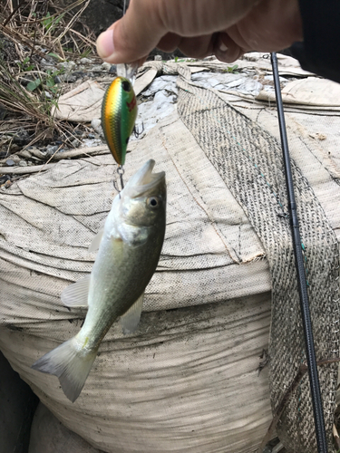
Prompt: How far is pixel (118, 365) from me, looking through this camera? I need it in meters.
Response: Roughly 0.556 meters.

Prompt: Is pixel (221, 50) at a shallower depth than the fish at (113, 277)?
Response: No.

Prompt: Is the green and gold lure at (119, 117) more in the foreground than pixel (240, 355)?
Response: Yes.

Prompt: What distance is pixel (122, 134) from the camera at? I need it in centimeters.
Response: Roughly 37.0 centimeters.

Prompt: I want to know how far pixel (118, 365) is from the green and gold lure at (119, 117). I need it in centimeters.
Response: Roughly 27.1 centimeters.

